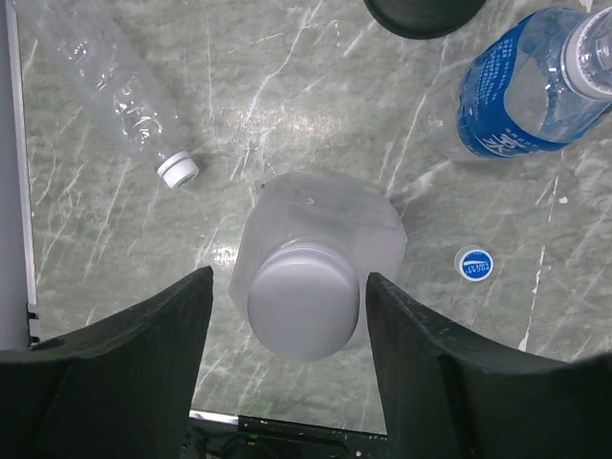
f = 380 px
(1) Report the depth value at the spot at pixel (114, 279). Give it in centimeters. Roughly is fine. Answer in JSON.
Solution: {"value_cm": 39}
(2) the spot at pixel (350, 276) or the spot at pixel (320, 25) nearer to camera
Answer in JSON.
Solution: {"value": "spot at pixel (350, 276)"}
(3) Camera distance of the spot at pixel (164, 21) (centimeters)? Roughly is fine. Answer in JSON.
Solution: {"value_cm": 34}
